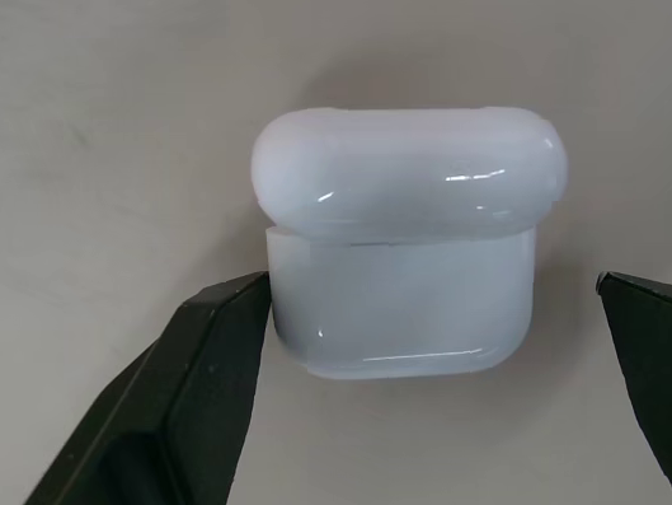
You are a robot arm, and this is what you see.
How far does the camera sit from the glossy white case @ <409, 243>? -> Its depth is about 81 mm.
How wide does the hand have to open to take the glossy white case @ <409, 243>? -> About 46 mm, judging by the image.
